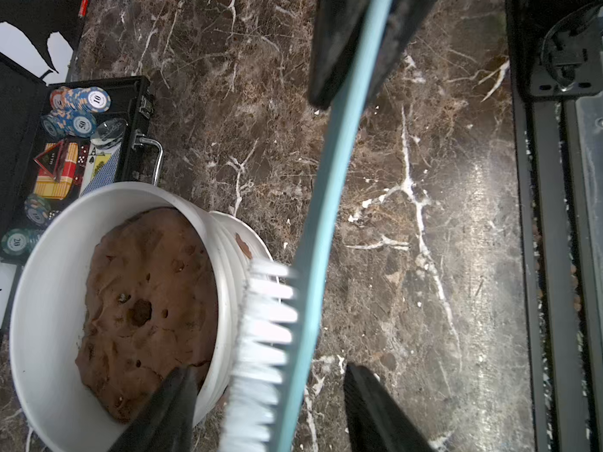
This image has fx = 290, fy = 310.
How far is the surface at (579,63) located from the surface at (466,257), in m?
approx. 0.24 m
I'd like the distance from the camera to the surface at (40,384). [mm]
approx. 229 mm
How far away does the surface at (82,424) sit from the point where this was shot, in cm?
approx. 23 cm
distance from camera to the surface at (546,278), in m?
approx. 0.34 m
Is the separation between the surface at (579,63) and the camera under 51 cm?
yes
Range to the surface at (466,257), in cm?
approx. 35 cm
